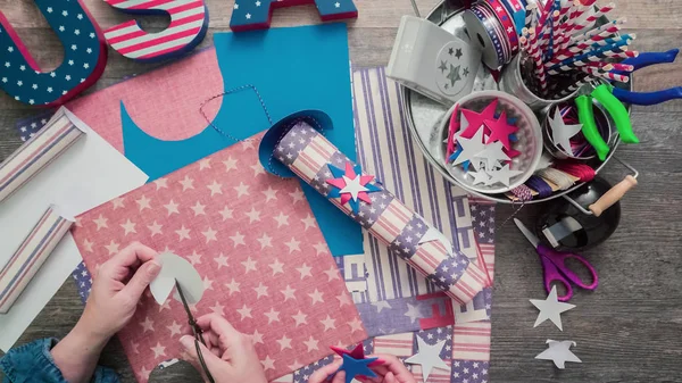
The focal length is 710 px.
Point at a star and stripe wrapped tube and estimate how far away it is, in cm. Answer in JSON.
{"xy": [377, 211], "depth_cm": 89.3}
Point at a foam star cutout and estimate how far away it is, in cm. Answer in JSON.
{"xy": [351, 185], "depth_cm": 89.3}
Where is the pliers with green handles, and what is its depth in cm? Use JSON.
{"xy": [612, 109], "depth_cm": 76.8}
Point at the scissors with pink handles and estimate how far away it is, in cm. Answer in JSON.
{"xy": [559, 266], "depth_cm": 94.3}
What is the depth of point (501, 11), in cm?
82.1
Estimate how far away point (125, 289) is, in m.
0.90
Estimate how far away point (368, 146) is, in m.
0.95
